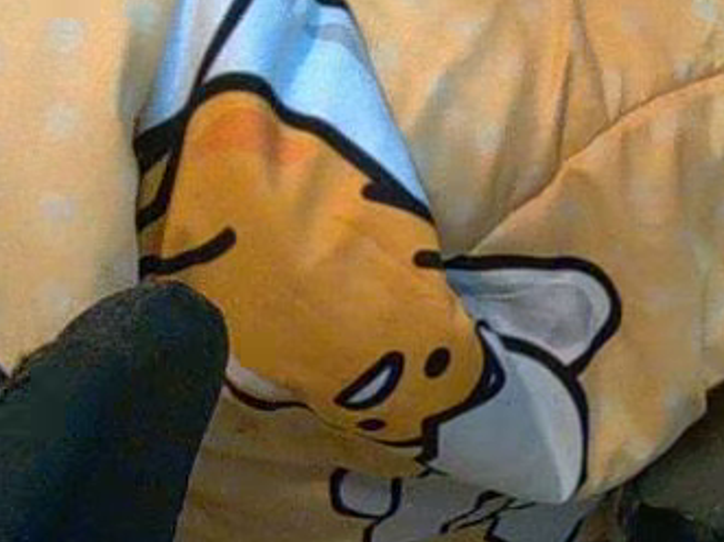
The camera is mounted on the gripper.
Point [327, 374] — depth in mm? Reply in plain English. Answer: About 305 millimetres.
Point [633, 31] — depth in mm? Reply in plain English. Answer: About 338 millimetres.
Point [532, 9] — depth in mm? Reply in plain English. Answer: About 335 millimetres.
